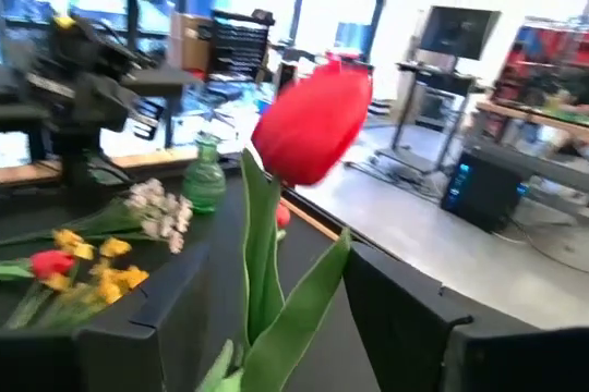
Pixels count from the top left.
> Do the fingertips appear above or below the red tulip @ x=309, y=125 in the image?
below
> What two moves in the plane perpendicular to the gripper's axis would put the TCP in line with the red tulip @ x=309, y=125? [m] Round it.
0.01 to the right and 0.04 up
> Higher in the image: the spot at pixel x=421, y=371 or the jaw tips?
the jaw tips
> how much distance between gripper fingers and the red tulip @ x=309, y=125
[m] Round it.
0.04
